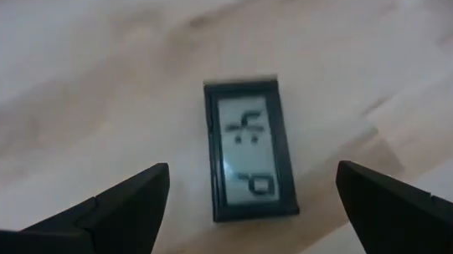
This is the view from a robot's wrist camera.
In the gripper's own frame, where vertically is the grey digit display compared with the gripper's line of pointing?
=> You need 0.3 centimeters up.
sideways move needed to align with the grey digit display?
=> It's 0.3 centimeters to the left.
